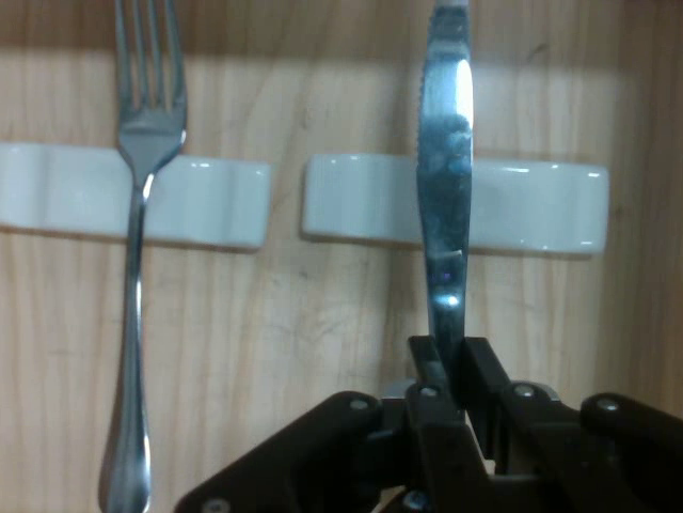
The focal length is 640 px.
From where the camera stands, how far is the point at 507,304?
26.2cm

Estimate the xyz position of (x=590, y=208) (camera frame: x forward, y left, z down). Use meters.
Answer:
(0.258, -0.099, -0.019)

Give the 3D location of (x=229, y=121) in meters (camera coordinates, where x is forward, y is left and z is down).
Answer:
(0.268, 0.046, -0.056)

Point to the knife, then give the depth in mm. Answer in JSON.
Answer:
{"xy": [443, 204], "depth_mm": 187}

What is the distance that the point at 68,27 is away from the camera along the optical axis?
0.273m

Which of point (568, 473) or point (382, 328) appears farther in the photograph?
point (382, 328)

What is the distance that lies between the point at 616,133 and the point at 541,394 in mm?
160

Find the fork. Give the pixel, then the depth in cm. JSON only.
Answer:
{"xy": [133, 310], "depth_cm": 27.0}

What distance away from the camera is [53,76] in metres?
0.273

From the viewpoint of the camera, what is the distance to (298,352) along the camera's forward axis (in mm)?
267

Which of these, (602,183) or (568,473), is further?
(602,183)

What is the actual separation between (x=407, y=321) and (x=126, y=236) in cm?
12.1

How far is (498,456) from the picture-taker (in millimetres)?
139

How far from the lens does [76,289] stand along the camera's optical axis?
0.893 feet

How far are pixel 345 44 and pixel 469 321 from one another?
124mm

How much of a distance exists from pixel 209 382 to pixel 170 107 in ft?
0.374

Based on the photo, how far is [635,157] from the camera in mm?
259

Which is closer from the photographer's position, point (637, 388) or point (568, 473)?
point (568, 473)

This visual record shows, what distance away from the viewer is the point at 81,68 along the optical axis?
0.893 feet
